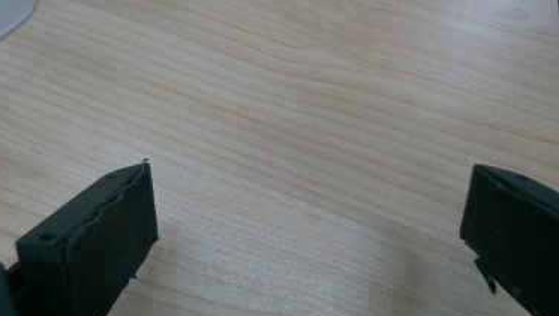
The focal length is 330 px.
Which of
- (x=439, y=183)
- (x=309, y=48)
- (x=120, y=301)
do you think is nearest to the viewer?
(x=120, y=301)

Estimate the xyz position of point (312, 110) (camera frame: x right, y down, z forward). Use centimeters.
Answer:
(1.4, -2.0, 13.8)

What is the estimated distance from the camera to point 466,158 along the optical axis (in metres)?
0.14

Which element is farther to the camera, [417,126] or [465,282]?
[417,126]

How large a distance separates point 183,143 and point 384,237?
0.263ft

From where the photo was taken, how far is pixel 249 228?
0.11 meters

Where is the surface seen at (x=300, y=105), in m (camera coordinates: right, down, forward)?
(0.009, -0.022, 0.139)

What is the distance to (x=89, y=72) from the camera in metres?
0.13

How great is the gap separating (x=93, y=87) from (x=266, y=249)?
95 mm

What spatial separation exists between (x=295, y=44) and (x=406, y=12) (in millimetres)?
74

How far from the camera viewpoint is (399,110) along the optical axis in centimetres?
14.4

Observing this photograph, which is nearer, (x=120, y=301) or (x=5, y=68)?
(x=120, y=301)

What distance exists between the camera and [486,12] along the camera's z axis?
0.633ft

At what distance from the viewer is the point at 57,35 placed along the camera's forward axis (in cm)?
14.3

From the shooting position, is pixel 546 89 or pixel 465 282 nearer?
pixel 465 282

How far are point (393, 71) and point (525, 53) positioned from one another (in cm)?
8.4

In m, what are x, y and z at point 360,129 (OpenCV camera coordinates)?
(0.034, -0.012, 0.136)

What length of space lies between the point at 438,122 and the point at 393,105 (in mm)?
21

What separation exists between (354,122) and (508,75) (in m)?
0.09

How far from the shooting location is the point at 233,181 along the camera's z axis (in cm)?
11.7

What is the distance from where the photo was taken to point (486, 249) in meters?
0.08

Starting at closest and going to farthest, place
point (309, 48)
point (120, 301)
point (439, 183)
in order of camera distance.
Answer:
1. point (120, 301)
2. point (439, 183)
3. point (309, 48)

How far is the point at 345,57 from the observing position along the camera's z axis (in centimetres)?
15.7
